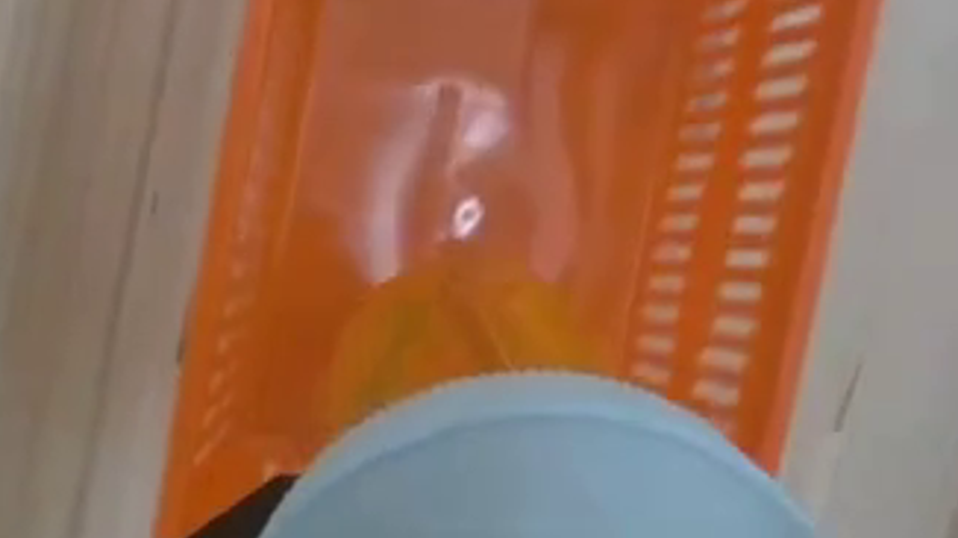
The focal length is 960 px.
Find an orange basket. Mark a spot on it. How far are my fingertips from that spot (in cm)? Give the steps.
Where the fingertips would meet: pixel (481, 509), depth ≈ 10.9 cm
Orange basket: pixel (556, 33), depth ≈ 21.6 cm
Ahead = object depth − fingertip depth = 21.6 − 10.9 = 10.7 cm
Right of the fingertips ≈ 2.8 cm
Down from the fingertips ≈ -9.0 cm
Total distance = √(ahead² + right² + down²) = √(10.7² + 2.8² + (-9.0)²) = 14.3 cm
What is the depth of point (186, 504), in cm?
17.6
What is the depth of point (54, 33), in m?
0.206
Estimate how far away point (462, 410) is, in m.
0.064
